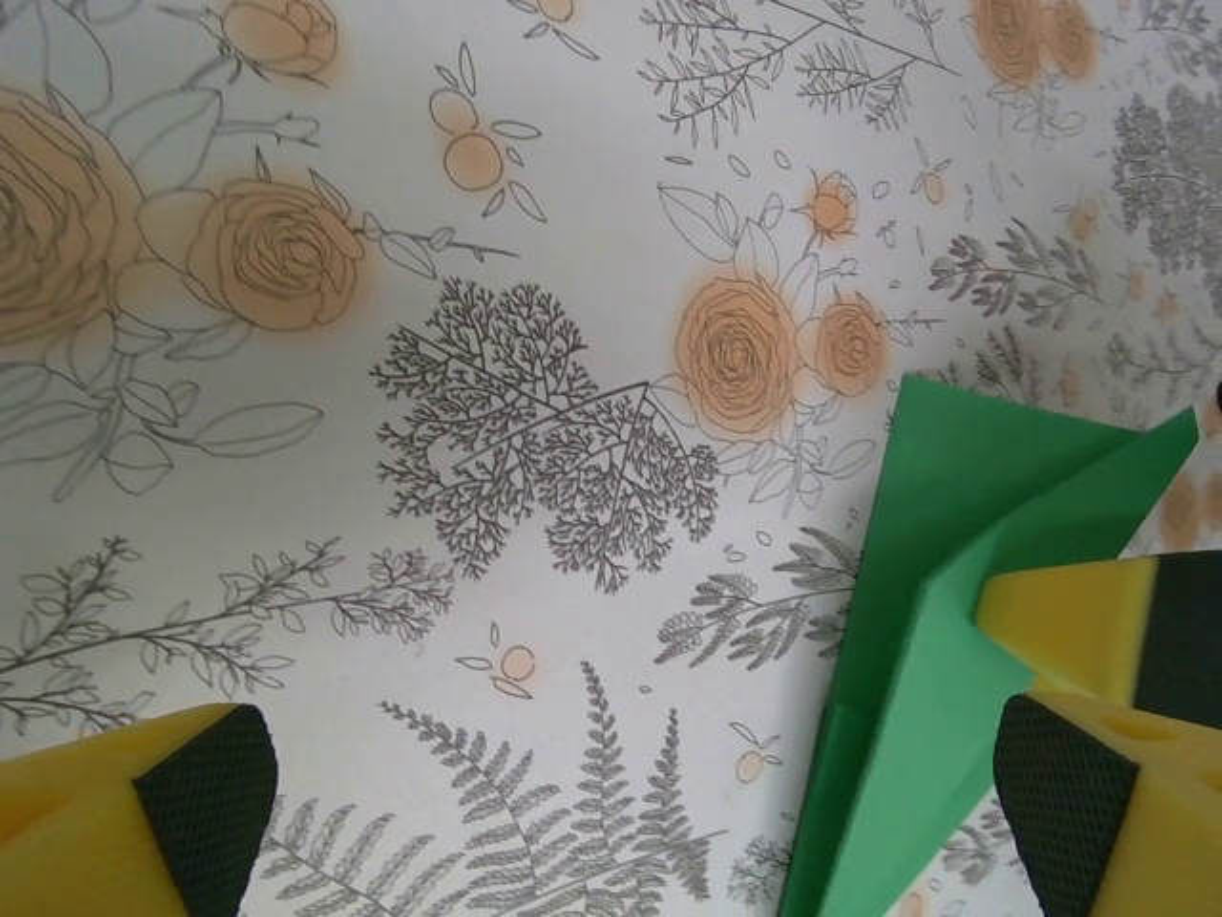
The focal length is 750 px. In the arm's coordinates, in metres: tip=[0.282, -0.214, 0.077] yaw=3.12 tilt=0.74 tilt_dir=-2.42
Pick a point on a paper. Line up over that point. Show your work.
Paper: at (955, 669)
Going straight down, the gripper lands at: (450, 643)
Error right in the picture ≈ 0.127 m
Error up in the picture ≈ -0.019 m
Picture right, in the arm's axes = (cos(yaw), sin(yaw)) = (cos(3.12), sin(3.12)) = (-1.000, 0.022)
Picture up, in the arm's axes = (-sin(yaw), cos(yaw)) = (-0.022, -1.000)
Move = error right × picture right + error up × picture up = 0.127 × (-1.000, 0.022) + (-0.019) × (-0.022, -1.000) = (-0.127, 0.022) m
Target = tip + move = (0.282, -0.214) + (-0.127, 0.022) = (0.155, -0.192) m
Distance to move = √((-0.127)² + 0.022²) = 0.129 m
Lined up to begin with (within 0.02 m)? 0.129 ≥ 0.02, so no
